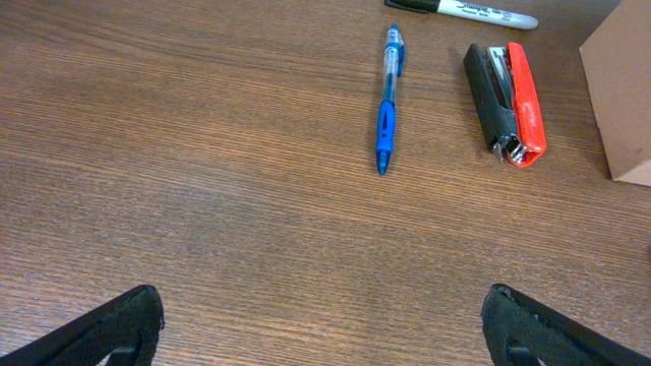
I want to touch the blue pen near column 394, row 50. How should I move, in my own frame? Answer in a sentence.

The move is 53mm to the right, 53mm up and 205mm forward.

